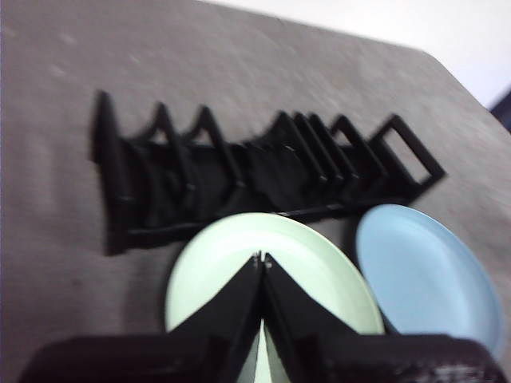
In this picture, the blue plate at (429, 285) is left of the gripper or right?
right

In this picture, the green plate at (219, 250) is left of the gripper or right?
left

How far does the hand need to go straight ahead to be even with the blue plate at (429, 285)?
25.6 centimetres

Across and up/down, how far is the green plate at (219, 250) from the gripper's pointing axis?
left 4.0 centimetres and down 10.2 centimetres

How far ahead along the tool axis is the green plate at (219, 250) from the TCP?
18.8 centimetres

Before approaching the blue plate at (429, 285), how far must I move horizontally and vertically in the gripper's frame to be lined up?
right 20.2 centimetres and down 18.6 centimetres

